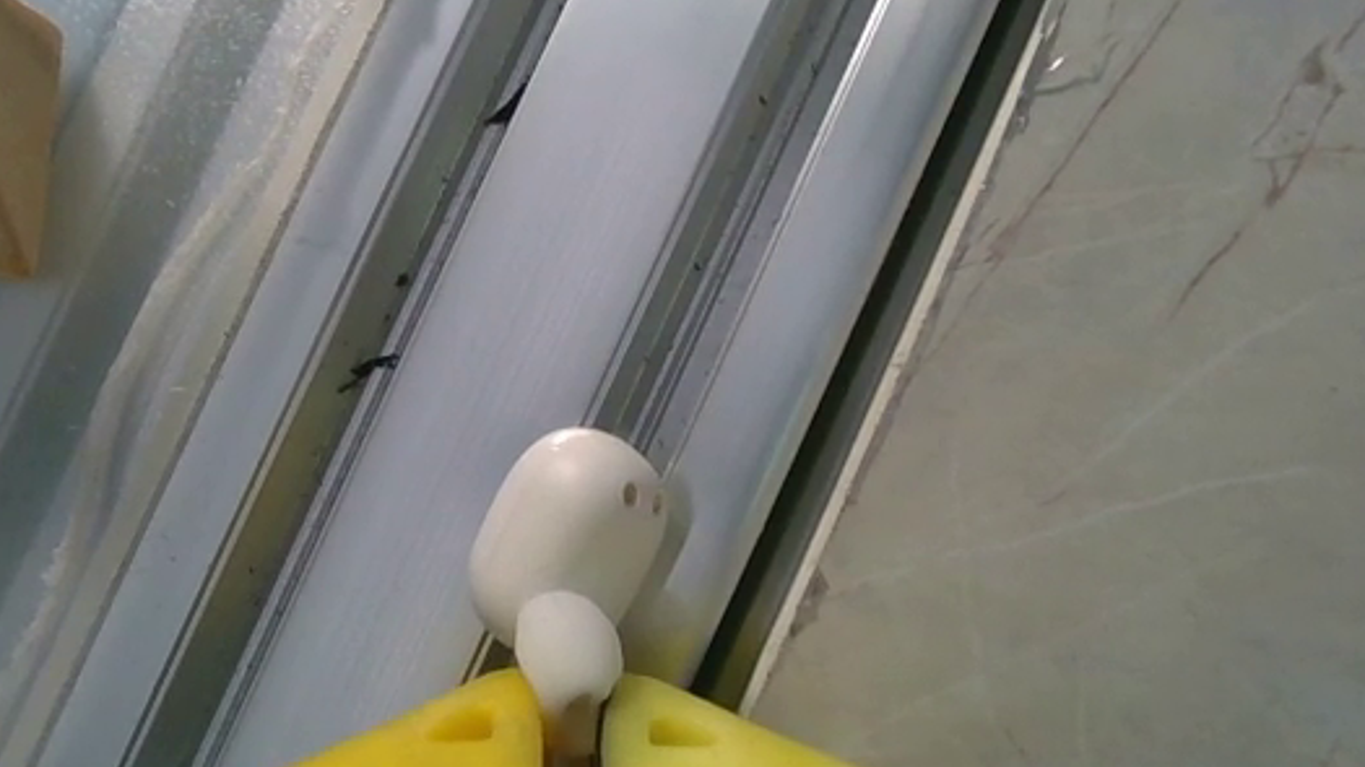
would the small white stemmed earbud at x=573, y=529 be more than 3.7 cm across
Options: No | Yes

No

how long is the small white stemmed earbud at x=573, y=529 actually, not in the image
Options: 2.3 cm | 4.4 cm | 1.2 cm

2.3 cm

